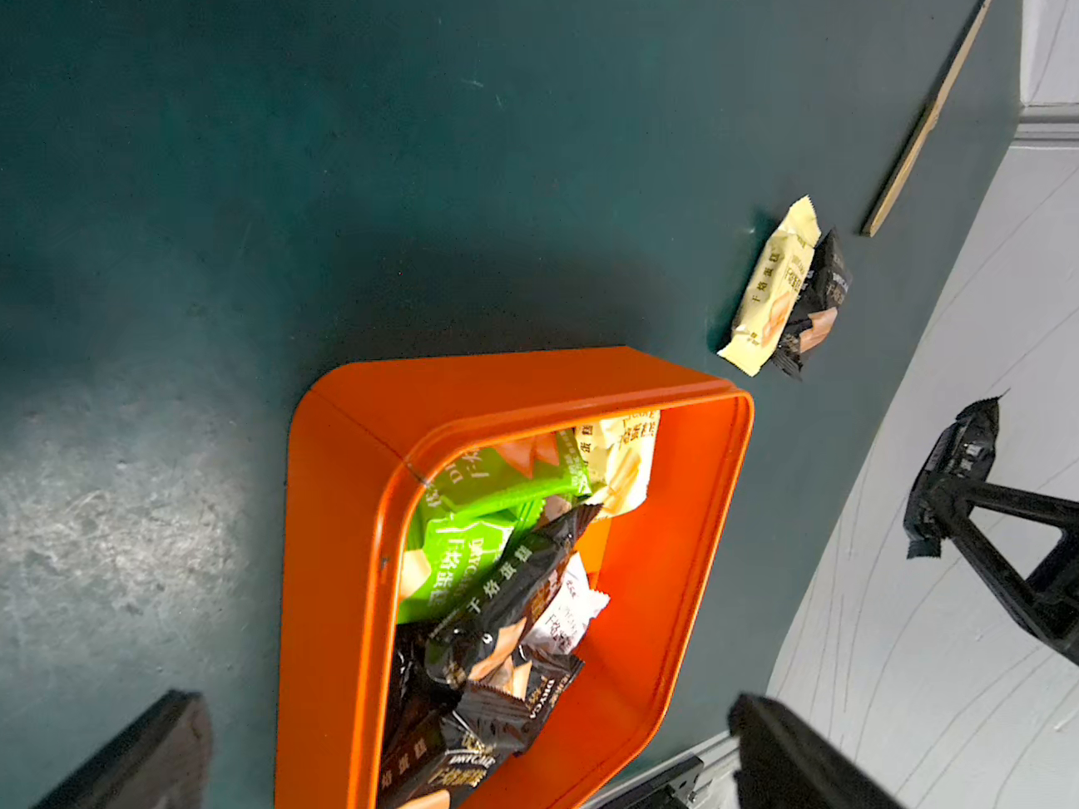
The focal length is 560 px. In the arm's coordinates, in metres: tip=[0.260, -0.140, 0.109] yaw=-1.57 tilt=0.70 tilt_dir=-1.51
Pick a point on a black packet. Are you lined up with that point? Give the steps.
Black packet: pixel (825, 293)
Where the gripper would land, going straight down: (256, 489)
Gap right in the image ≈ 0.345 m
Gap up in the image ≈ 0.006 m
Image right, in the arm's axes = (cos(yaw), sin(yaw)) = (cos(-1.57), sin(-1.57)) = (0.001, -1.000)
Image up, in the arm's axes = (-sin(yaw), cos(yaw)) = (1.000, 0.001)
Move = gap right × image right + gap up × image up = 0.345 × (0.001, -1.000) + 0.006 × (1.000, 0.001) = (0.006, -0.345) m
Goal = tip + move = (0.260, -0.140) + (0.006, -0.345) = (0.266, -0.485) m
Distance to move = √(0.006² + (-0.345)²) = 0.345 m
Lined up (within 0.02 m)? 0.345 ≥ 0.02, so no
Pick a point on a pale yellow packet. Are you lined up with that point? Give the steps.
Pale yellow packet: pixel (787, 254)
Where the gripper would land, going straight down: (256, 489)
Gap right in the image ≈ 0.290 m
Gap up in the image ≈ 0.033 m
Image right, in the arm's axes = (cos(yaw), sin(yaw)) = (cos(-1.57), sin(-1.57)) = (0.001, -1.000)
Image up, in the arm's axes = (-sin(yaw), cos(yaw)) = (1.000, 0.001)
Move = gap right × image right + gap up × image up = 0.290 × (0.001, -1.000) + 0.033 × (1.000, 0.001) = (0.033, -0.290) m
Goal = tip + move = (0.260, -0.140) + (0.033, -0.290) = (0.293, -0.430) m
Distance to move = √(0.033² + (-0.290)²) = 0.292 m
Lined up (within 0.02 m)? 0.292 ≥ 0.02, so no
